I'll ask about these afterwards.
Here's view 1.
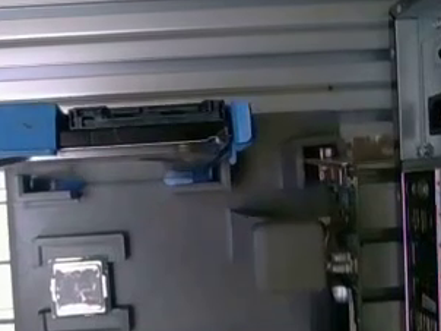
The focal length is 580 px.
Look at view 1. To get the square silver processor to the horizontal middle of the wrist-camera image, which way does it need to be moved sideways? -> Right
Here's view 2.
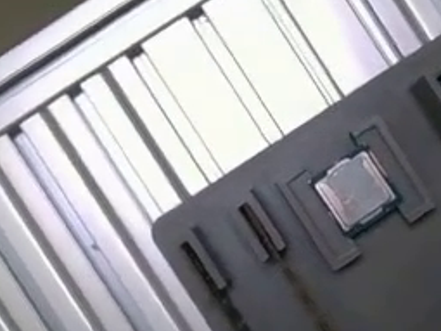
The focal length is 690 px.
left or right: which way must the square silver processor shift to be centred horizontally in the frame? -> Left
